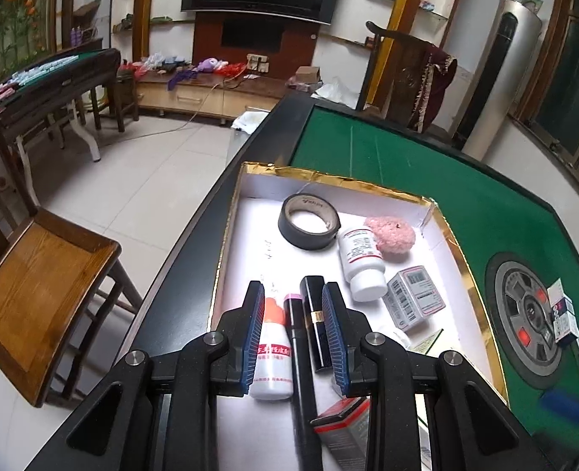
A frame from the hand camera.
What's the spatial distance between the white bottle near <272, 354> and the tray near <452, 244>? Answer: 21.6 cm
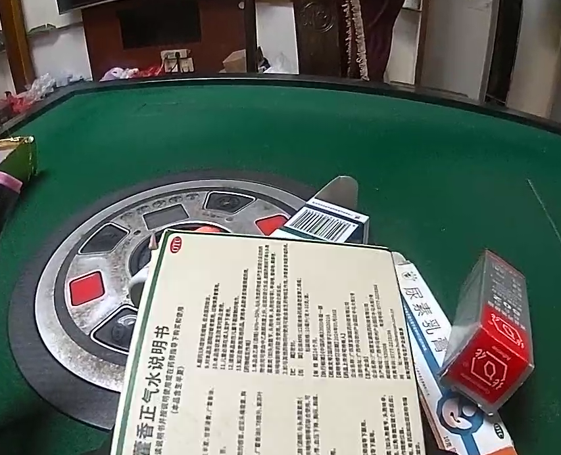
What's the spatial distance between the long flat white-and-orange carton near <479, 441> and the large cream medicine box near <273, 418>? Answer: 9.3 cm
